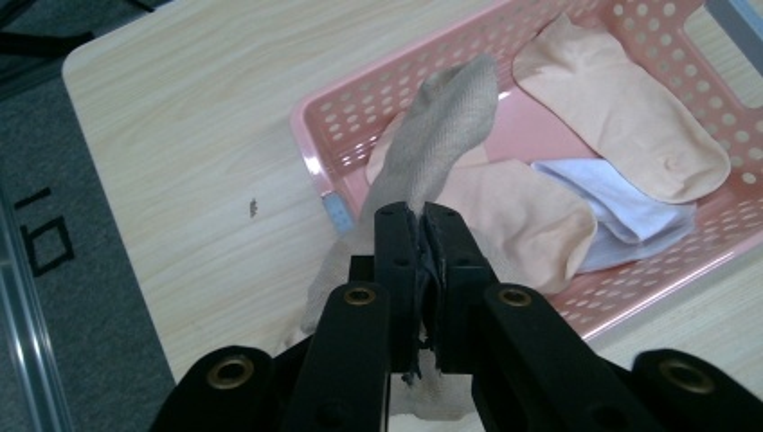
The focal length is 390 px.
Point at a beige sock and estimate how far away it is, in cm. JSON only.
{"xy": [576, 72], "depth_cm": 32.8}
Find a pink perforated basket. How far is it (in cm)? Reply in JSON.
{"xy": [341, 119], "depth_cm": 28.9}
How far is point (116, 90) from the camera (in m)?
0.35
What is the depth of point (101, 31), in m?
1.10
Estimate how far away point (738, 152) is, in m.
0.29
